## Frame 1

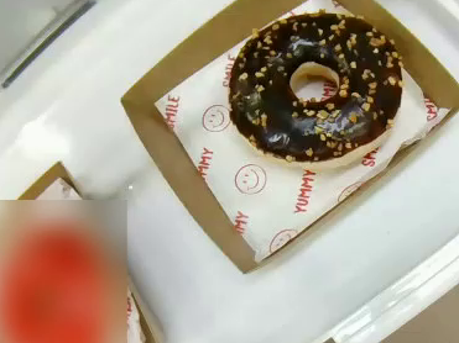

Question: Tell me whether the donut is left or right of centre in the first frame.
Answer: right

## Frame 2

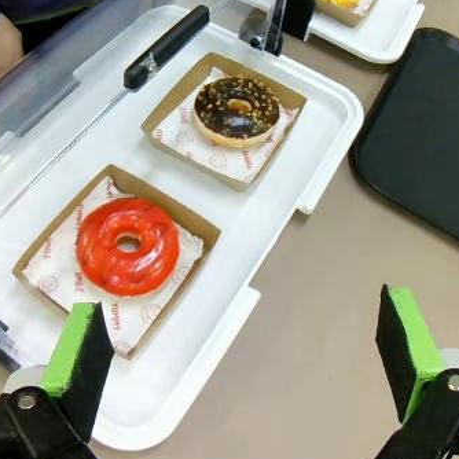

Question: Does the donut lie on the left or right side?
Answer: left

